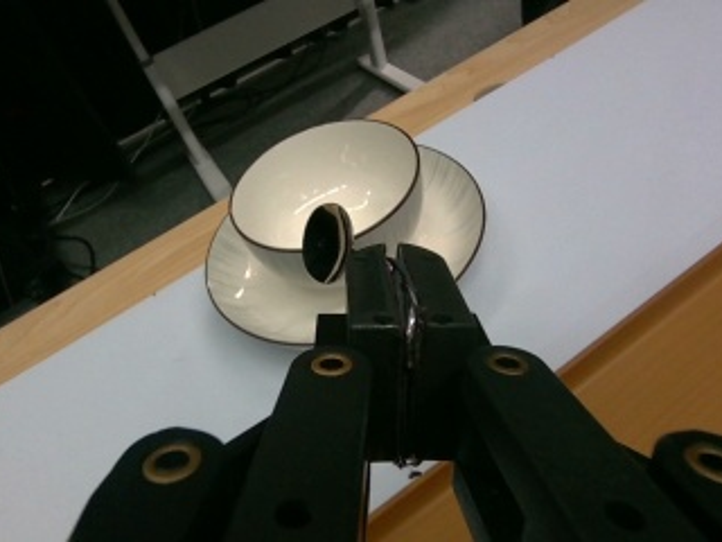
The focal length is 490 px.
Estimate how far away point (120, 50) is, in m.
1.612
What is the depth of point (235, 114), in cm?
186.3
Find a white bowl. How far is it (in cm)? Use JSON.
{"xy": [339, 168], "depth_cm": 32.4}
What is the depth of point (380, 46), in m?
1.736
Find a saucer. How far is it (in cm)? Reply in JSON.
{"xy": [269, 308], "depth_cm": 30.4}
